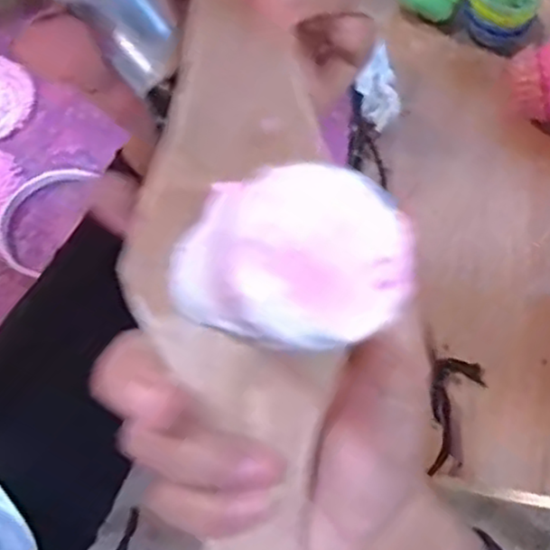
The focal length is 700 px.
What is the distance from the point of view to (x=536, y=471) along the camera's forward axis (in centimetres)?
44.8

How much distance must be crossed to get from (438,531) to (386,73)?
41.9 centimetres

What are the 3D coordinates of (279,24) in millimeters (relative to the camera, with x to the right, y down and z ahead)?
(3, -78, 225)

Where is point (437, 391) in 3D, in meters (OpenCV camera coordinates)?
(0.117, 0.083, 0.483)

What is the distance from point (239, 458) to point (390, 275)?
109 mm

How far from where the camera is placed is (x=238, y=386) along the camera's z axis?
0.724 ft

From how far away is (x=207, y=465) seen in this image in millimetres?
208

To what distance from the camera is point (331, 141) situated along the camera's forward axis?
0.538 m

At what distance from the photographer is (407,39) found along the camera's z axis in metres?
0.620

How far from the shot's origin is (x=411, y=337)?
0.221 metres

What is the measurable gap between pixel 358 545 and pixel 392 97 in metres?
0.409

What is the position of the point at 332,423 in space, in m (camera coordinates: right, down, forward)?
(0.020, 0.048, 0.229)

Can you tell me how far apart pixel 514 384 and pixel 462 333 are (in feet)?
0.170

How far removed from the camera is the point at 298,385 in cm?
22.6

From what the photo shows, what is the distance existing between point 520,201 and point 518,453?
199 millimetres

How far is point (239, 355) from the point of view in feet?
0.727

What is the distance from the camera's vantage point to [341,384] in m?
0.228
